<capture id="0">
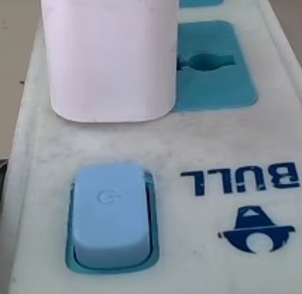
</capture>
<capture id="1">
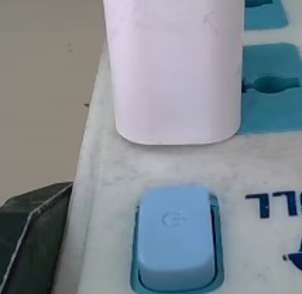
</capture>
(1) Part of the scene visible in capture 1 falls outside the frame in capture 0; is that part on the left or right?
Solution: Left.
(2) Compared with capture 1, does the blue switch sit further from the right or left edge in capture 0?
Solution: Right.
